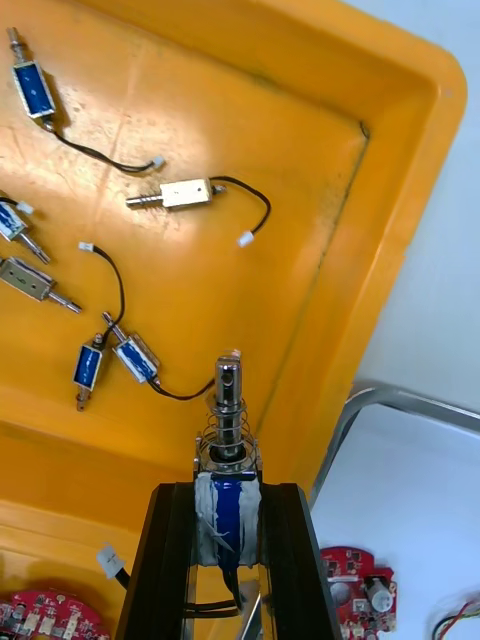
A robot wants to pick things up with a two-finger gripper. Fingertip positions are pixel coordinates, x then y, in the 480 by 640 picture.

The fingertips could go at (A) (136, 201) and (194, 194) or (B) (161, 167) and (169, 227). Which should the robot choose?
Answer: B

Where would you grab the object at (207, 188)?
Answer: [[164, 168], [172, 225]]

